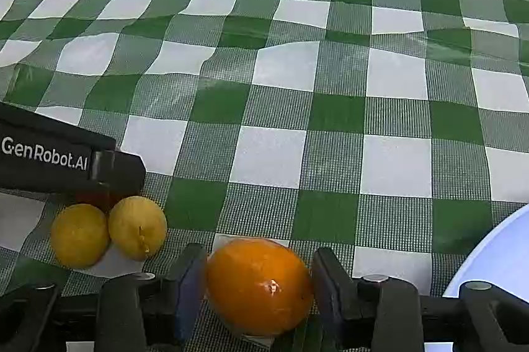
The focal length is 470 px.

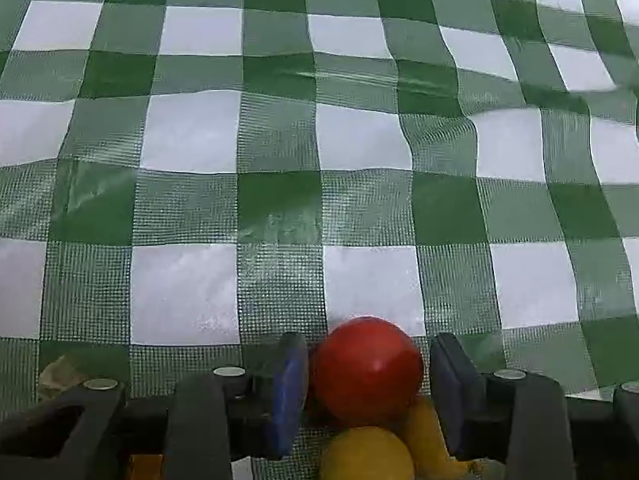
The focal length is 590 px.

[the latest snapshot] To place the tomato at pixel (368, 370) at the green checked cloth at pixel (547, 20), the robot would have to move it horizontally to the right in the image.
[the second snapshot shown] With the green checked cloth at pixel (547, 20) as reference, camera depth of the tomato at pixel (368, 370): closer.
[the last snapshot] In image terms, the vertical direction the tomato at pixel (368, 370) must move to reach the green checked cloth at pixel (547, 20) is up.
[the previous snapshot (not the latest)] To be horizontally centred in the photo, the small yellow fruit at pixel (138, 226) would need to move right.
